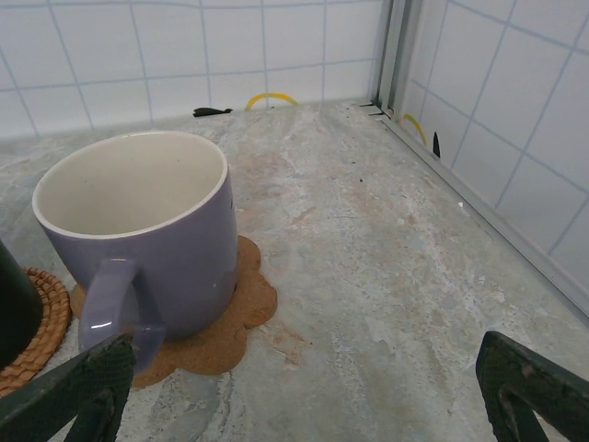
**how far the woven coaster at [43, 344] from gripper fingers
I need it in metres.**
Roughly 0.180 m.

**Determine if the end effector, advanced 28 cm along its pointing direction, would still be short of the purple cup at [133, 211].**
Nope.

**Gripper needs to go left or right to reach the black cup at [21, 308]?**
Left.

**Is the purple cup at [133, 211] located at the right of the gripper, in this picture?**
Nope.

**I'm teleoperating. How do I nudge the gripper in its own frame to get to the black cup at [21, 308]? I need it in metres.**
0.152 m left, 0.053 m down, 0.080 m forward.

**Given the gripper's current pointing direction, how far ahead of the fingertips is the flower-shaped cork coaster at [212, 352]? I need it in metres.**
Roughly 0.074 m.

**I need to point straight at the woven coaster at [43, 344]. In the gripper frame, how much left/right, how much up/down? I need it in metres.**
0.144 m left, 0.075 m down.

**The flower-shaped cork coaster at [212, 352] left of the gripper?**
Yep.

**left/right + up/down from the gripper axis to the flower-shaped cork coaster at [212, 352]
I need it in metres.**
0.050 m left, 0.077 m down.

